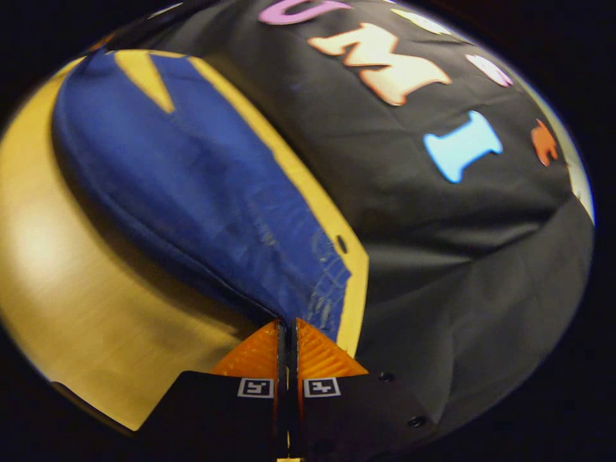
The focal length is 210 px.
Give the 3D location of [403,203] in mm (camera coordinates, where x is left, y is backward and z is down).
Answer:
(-270, -525, -89)

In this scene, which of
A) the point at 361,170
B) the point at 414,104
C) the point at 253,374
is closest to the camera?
the point at 253,374

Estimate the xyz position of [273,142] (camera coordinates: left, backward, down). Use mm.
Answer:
(79, -443, -240)

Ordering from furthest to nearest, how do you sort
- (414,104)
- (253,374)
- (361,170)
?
(361,170) → (414,104) → (253,374)

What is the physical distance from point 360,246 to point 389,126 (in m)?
0.422

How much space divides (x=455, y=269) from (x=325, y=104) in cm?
68.3

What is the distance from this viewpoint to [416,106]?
34.2cm

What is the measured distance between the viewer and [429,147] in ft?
1.325

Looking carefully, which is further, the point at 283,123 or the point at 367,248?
the point at 367,248

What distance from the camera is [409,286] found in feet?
2.080

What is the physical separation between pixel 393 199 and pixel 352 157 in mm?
172

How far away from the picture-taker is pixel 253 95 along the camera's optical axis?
425mm

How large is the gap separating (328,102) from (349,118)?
64mm

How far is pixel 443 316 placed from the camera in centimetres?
48.1

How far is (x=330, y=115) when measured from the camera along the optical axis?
0.416 m

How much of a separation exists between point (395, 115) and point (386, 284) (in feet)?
2.028

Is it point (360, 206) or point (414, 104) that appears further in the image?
point (360, 206)

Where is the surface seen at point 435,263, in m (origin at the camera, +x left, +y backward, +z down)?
(-0.444, -0.601, 0.122)

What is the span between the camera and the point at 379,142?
43.3 centimetres

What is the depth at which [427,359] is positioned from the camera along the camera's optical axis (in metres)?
0.403

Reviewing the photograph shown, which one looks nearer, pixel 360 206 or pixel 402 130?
pixel 402 130

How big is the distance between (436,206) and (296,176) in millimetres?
398

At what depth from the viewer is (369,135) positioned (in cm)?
42.6
